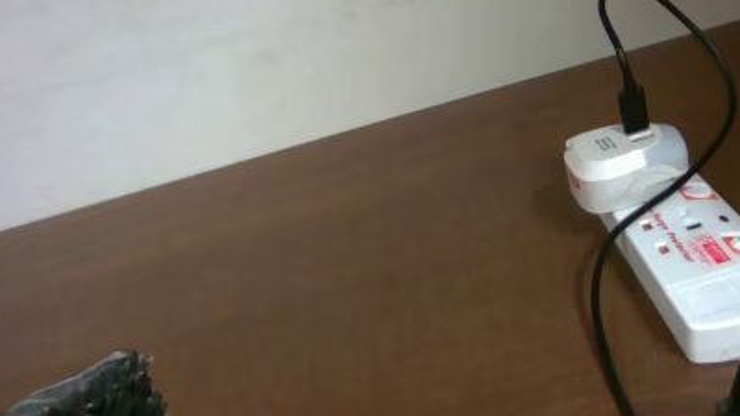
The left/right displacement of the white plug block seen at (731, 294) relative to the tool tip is 0.137 m right.
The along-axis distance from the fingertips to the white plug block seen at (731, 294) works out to 0.164 m.
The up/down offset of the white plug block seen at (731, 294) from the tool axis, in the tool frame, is 0.104 m down.
